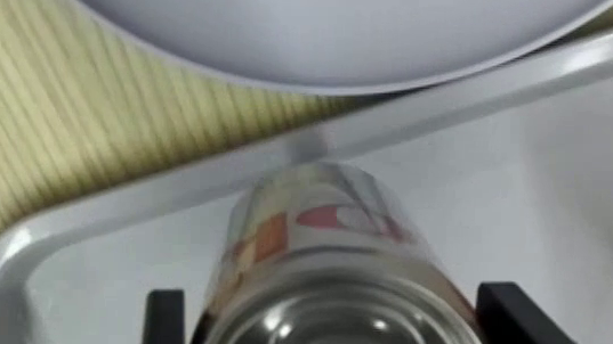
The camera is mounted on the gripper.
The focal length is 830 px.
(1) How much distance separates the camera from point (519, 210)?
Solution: About 31.2 centimetres from the camera.
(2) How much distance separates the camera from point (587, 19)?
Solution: About 27.2 centimetres from the camera.
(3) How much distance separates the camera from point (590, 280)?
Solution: About 32.4 centimetres from the camera.
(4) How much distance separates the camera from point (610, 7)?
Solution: About 29.1 centimetres from the camera.
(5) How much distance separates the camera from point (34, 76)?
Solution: About 28.6 centimetres from the camera.
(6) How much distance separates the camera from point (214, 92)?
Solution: About 29.2 centimetres from the camera.
